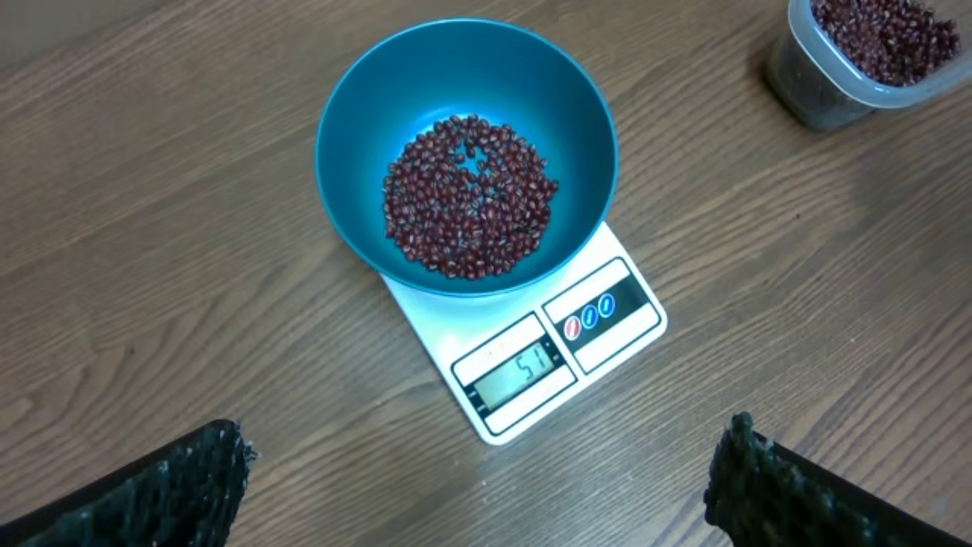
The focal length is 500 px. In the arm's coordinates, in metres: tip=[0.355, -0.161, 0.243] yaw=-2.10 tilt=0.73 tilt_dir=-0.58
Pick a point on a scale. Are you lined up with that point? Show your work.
Scale: pixel (524, 344)
Where the gripper would land if it went straight down: (470, 424)
Gap right in the picture ≈ 0.035 m
Gap up in the picture ≈ 0.052 m
Picture right, in the arm's axes = (cos(yaw), sin(yaw)) = (cos(-2.10), sin(-2.10)) = (-0.505, -0.863)
Picture up, in the arm's axes = (-sin(yaw), cos(yaw)) = (0.863, -0.505)
Move = gap right * picture right + gap up * picture up = 0.035 * (-0.505, -0.863) + 0.052 * (0.863, -0.505) = (0.027, -0.056) m
Goal = tip + move = (0.355, -0.161) + (0.027, -0.056) = (0.382, -0.217) m
Distance to move = sqrt(0.027^2 + (-0.056)^2) = 0.062 m
Lined up (within 0.02 m)? 0.062 >= 0.02, so no
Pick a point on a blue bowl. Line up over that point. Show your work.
Blue bowl: pixel (463, 67)
Where the gripper would land if it went straight down: (470, 424)
Gap right in the picture ≈ -0.010 m
Gap up in the picture ≈ 0.223 m
Picture right, in the arm's axes = (cos(yaw), sin(yaw)) = (cos(-2.10), sin(-2.10)) = (-0.505, -0.863)
Picture up, in the arm's axes = (-sin(yaw), cos(yaw)) = (0.863, -0.505)
Move = gap right * picture right + gap up * picture up = -0.010 * (-0.505, -0.863) + 0.223 * (0.863, -0.505) = (0.197, -0.104) m
Goal = tip + move = (0.355, -0.161) + (0.197, -0.104) = (0.552, -0.265) m
Distance to move = sqrt(0.197^2 + (-0.104)^2) = 0.223 m
Already lined up (within 0.02 m)? 0.223 >= 0.02, so no
